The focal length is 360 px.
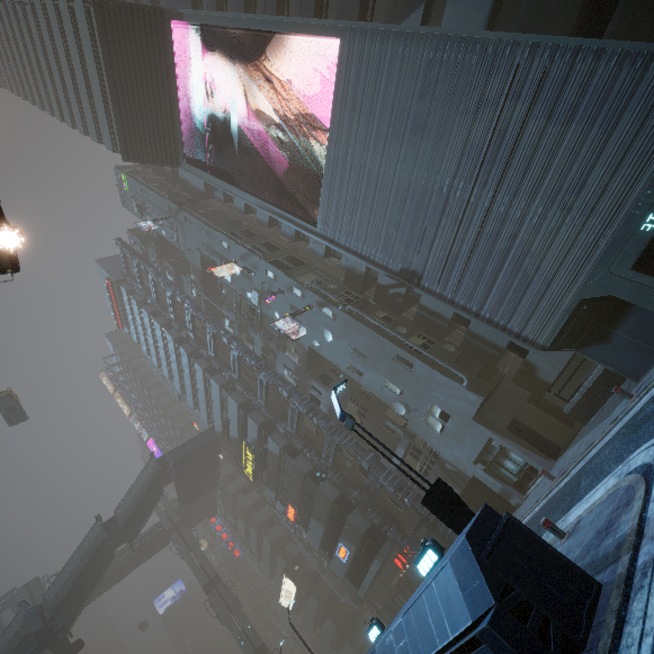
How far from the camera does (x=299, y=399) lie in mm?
27214

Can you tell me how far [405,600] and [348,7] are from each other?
4094cm

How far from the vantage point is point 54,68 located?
1188 inches

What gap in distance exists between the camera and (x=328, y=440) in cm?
2633

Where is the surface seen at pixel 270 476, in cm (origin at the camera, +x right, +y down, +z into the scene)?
(-533, 1404, 3345)

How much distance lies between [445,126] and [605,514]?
12.8 m

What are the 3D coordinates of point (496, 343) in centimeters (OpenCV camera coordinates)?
(849, 86, 1835)

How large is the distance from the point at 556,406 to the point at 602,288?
37.9 ft

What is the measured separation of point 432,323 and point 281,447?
673 inches

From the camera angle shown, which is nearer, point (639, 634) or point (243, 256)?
point (639, 634)

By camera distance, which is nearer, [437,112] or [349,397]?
[437,112]

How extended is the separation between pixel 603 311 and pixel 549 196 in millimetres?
4499

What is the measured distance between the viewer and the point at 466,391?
1879 centimetres

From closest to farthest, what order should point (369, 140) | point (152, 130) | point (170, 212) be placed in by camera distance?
point (369, 140)
point (152, 130)
point (170, 212)

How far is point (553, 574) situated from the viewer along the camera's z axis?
20.1 ft

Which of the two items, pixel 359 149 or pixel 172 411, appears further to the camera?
pixel 172 411

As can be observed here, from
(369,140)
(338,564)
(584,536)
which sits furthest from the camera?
(338,564)

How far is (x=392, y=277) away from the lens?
17393 mm

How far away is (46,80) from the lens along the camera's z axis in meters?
32.6

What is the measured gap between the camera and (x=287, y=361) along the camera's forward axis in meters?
29.8

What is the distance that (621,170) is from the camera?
10680mm

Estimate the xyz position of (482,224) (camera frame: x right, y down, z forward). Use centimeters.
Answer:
(589, -389, 1395)

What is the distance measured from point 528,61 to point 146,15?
23.4m
